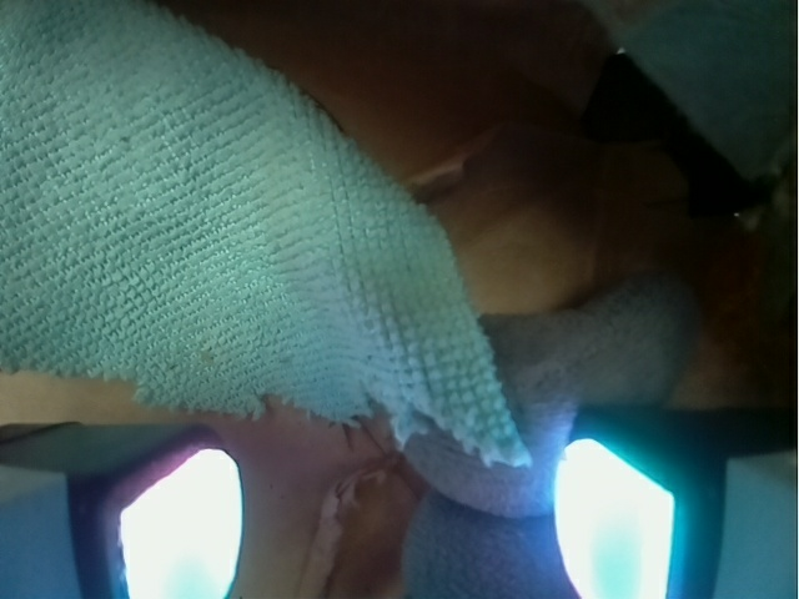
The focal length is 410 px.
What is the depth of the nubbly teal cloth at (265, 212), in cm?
8.0
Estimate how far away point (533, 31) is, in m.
0.080
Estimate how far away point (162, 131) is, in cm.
6.6
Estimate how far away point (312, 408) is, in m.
0.086
